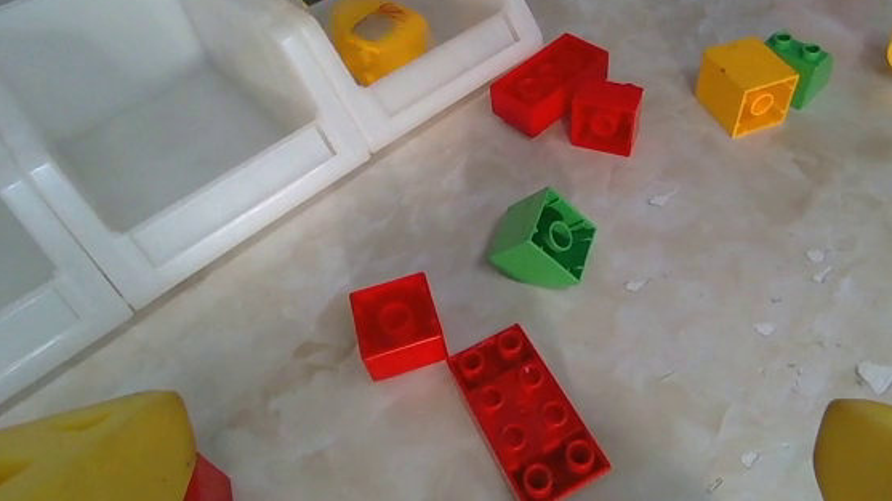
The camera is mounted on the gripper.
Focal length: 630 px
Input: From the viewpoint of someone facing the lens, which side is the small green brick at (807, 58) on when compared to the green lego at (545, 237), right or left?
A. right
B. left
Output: B
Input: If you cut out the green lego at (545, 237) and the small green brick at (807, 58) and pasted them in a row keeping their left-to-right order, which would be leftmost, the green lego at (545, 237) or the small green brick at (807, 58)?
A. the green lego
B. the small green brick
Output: A
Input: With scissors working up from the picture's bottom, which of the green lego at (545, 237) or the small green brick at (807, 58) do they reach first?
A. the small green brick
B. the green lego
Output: B
